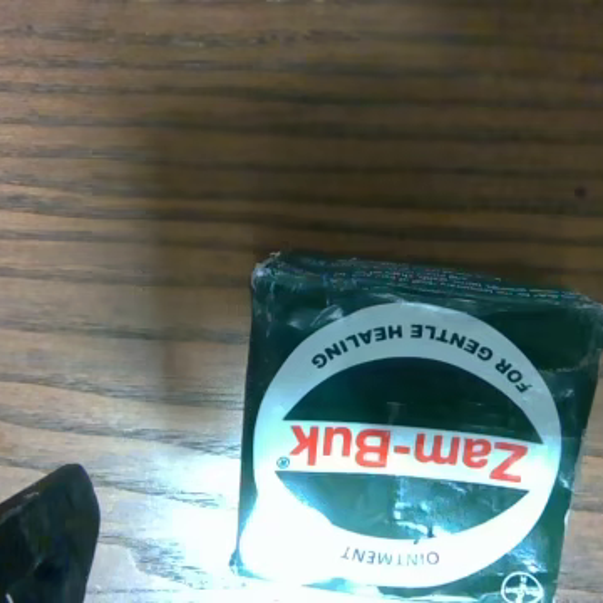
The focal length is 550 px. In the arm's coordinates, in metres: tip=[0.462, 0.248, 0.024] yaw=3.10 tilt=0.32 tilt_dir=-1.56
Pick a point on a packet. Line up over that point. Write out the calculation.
Packet: pixel (421, 379)
Going straight down, the gripper lands at: (354, 489)
Offset right in the image: about 0.011 m
Offset up in the image: about 0.020 m
Image right, in the arm's axes = (cos(yaw), sin(yaw)) = (cos(3.10), sin(3.10)) = (-0.999, 0.042)
Image up, in the arm's axes = (-sin(yaw), cos(yaw)) = (-0.042, -0.999)
Move = offset right * image right + offset up * image up = 0.011 * (-0.999, 0.042) + 0.020 * (-0.042, -0.999) = (-0.012, -0.020) m
Goal = tip + move = (0.462, 0.248) + (-0.012, -0.020) = (0.450, 0.228) m
Distance to move = sqrt((-0.012)^2 + (-0.020)^2) = 0.023 m
Lined up before moving (within 0.02 m)? 0.023 >= 0.02, so no
